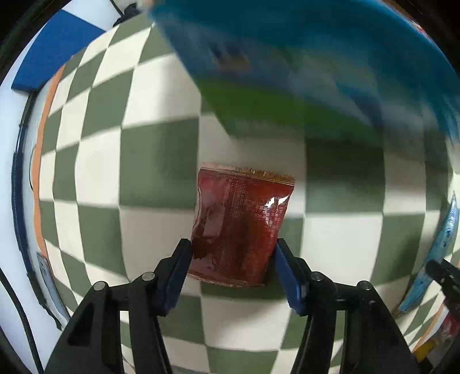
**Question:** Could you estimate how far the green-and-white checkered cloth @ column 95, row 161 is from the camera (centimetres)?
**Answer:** 14.4 centimetres

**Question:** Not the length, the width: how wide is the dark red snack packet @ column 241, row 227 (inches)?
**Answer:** 2.1 inches

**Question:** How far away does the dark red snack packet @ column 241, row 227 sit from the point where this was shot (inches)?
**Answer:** 4.0 inches

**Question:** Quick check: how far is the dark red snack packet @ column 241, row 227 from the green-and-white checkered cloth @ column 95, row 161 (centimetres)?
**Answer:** 16.8 centimetres

